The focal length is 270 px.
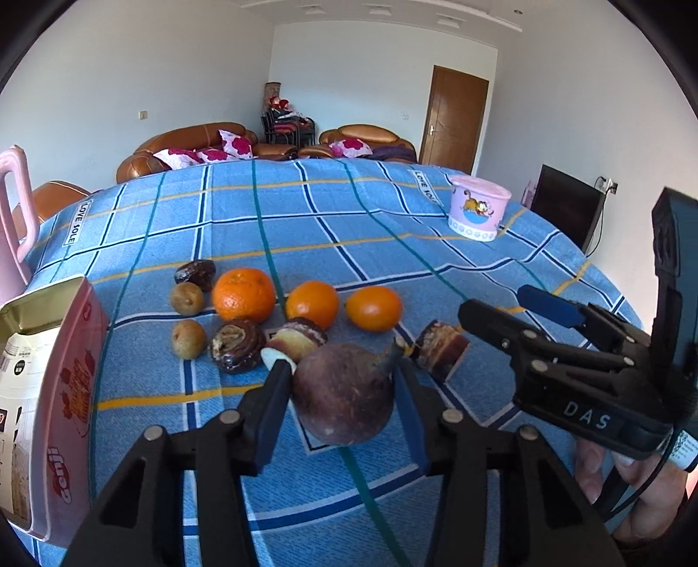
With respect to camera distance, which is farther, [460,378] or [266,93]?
[266,93]

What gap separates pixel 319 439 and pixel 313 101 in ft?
14.96

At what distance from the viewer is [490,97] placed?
274.9 cm

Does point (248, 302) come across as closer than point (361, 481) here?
No

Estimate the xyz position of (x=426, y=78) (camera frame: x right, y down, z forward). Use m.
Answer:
(1.291, -3.309, 2.846)

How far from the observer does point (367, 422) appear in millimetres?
96

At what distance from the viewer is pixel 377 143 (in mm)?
3228

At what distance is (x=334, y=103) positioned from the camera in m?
3.33

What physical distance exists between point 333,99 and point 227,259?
4.30 meters

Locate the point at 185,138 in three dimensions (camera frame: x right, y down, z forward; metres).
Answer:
(-1.576, -1.609, 1.997)

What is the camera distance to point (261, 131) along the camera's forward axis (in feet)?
11.39

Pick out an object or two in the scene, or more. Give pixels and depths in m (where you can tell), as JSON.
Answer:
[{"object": "blue checked tablecloth", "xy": [306, 227], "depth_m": 0.320}, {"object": "large purple-brown round fruit", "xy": [343, 394], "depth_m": 0.096}, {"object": "open pink tin", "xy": [48, 392]}, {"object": "dark wrinkled fruit", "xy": [195, 274], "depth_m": 0.195}]

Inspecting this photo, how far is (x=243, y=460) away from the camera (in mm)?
62

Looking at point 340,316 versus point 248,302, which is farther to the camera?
point 340,316

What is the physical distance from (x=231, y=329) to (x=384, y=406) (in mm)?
102

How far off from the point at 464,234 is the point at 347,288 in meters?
0.25

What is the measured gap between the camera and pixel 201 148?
216.5cm

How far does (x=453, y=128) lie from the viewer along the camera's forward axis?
326.6 cm
